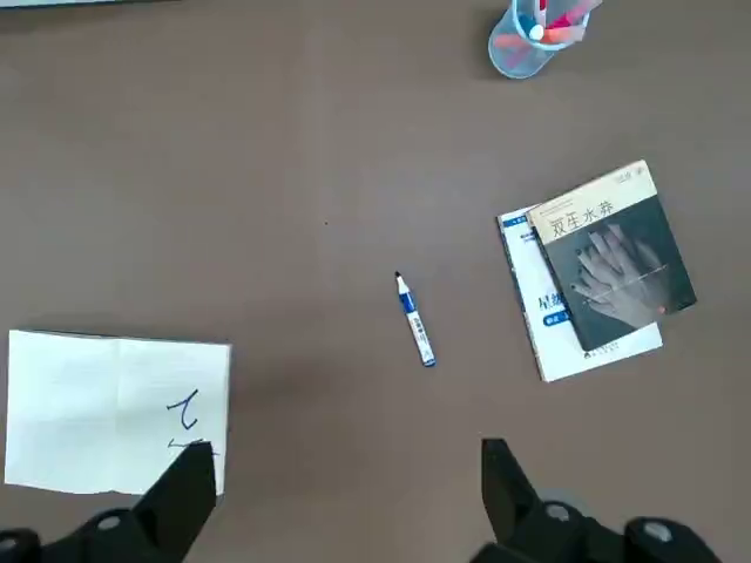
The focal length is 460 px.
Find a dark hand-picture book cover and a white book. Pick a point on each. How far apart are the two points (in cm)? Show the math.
Dark hand-picture book cover: at (606, 237), depth ≈ 59.8 cm
White book: at (106, 411), depth ≈ 60.4 cm
Gap in the image plane ≈ 70.5 cm
Depth gap = 60.4 - 59.8 = 0.6 cm
Total distance = sqrt(gap in the image plane^2 + depth gap^2) = sqrt(70.5^2 + 0.6^2) = 70.5 cm
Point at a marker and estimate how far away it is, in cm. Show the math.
Position in the image: (407, 302)
Opposite edges: (397, 271), (430, 366)
Span in pixels = sqrt((430 - 397)^2 + (366 - 271)^2) = 101 px
True span ≈ 13.8 cm
Distance = focal length * true span / span in pixels = 460 * 13.8 / 101 = 62.9 cm
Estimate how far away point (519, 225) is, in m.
0.610
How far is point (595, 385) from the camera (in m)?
0.637
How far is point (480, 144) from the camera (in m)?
0.613
